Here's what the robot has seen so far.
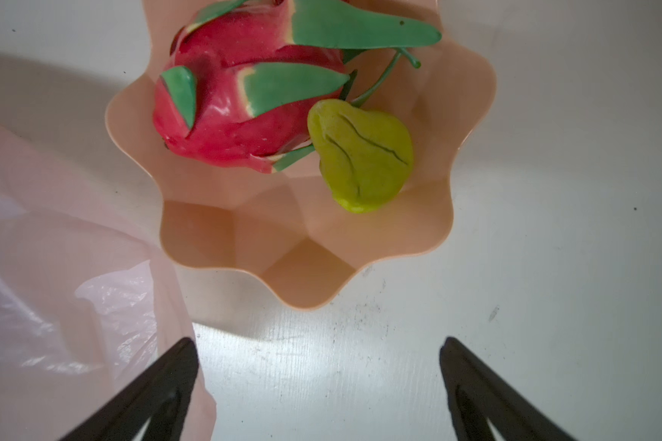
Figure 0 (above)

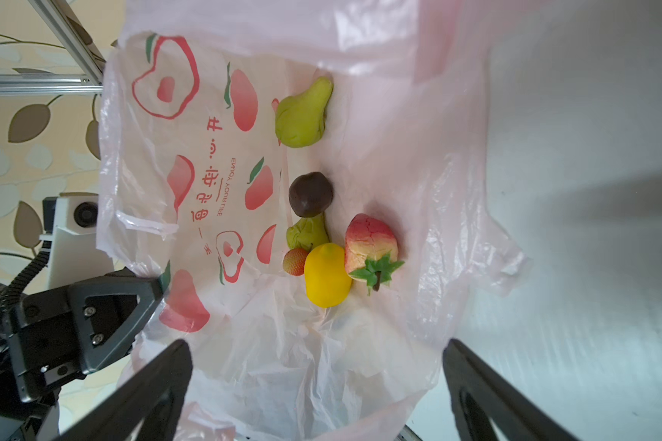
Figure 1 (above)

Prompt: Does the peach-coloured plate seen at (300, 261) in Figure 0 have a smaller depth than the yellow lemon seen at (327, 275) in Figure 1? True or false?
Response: True.

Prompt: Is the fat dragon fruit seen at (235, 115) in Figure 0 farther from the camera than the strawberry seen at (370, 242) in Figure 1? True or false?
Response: False.

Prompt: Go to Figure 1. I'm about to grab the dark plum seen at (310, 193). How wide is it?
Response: About 6.3 cm.

